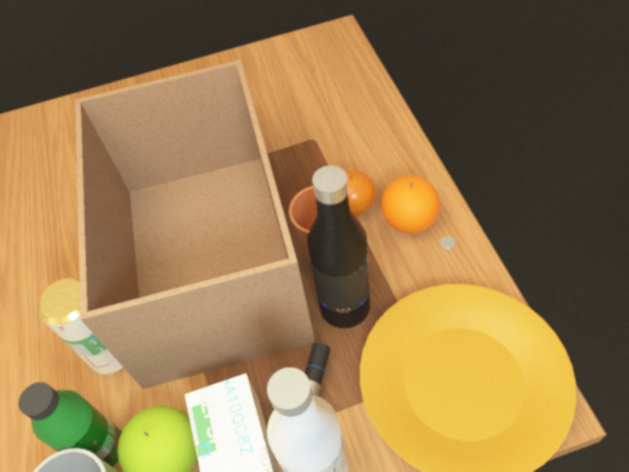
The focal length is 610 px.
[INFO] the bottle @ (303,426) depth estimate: 17.7 in.
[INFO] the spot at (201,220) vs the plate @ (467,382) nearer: The plate @ (467,382).
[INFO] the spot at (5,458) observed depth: 25.7 in.
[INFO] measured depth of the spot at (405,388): 25.5 in.
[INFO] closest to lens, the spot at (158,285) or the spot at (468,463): The spot at (468,463).
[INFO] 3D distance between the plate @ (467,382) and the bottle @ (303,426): 10.3 in.
